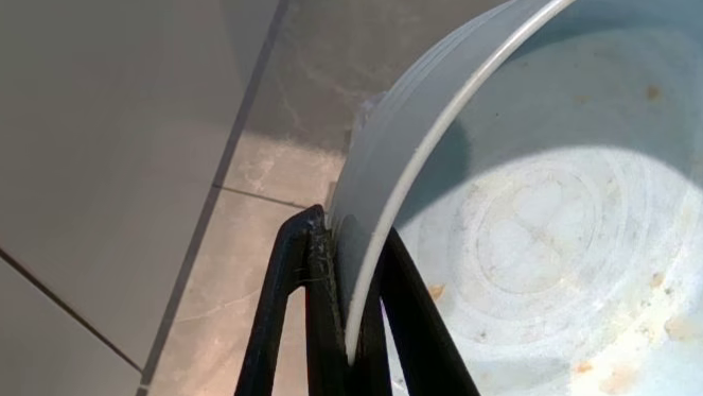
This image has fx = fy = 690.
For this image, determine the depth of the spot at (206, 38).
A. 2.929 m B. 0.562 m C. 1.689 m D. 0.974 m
B
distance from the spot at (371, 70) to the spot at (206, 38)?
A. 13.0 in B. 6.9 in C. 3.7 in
A
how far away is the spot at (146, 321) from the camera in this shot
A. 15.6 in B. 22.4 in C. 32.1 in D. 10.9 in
B
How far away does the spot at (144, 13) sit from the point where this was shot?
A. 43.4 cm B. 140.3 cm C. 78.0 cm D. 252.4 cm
A
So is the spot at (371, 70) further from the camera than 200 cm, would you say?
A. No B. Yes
A
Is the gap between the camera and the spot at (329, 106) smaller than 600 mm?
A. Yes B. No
B
